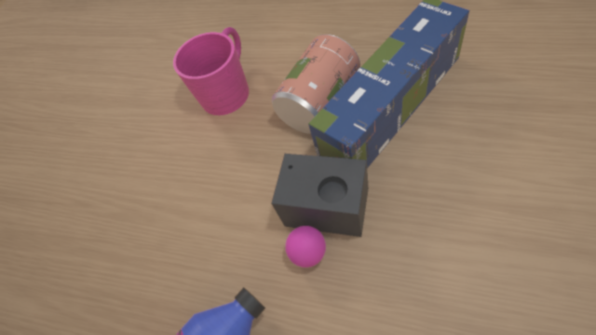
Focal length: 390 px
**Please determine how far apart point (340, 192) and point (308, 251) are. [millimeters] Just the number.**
68

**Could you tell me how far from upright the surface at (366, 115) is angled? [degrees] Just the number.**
90

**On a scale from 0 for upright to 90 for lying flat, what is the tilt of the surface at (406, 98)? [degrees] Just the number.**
0

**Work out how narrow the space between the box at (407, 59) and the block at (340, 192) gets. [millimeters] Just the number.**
4

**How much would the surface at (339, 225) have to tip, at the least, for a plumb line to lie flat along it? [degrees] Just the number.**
0

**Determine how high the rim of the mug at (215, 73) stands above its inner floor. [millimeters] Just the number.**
75

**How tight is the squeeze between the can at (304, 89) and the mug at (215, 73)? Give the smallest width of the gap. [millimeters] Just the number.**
63

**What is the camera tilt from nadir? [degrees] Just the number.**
32

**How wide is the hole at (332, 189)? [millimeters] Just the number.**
30

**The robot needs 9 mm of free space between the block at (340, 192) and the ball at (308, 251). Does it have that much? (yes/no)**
no

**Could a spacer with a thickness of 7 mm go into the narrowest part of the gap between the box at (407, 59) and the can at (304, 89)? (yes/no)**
yes

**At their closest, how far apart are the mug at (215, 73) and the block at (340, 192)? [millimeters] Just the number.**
146

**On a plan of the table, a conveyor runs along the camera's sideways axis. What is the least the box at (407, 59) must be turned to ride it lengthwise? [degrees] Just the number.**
49

